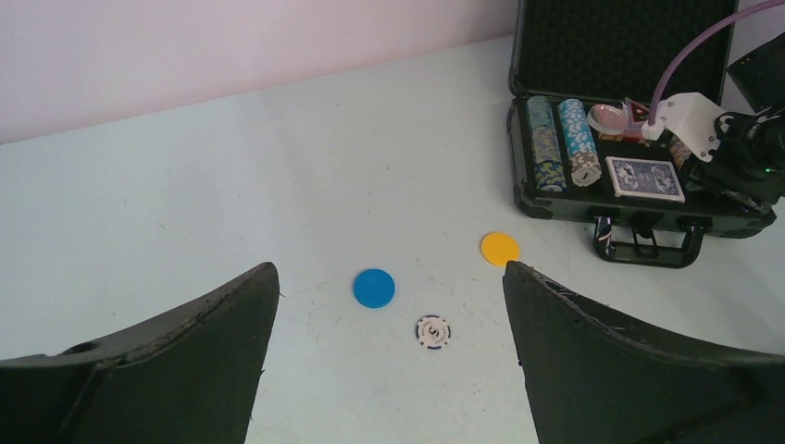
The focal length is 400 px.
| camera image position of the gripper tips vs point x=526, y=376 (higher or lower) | higher |
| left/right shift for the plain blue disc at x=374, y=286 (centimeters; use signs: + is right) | -2 |
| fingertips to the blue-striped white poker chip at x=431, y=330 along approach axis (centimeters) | 11 |
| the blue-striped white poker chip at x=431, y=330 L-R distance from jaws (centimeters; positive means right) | 4 |
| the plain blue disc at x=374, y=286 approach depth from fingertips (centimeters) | 17 |
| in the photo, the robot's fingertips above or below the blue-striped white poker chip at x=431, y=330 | above |
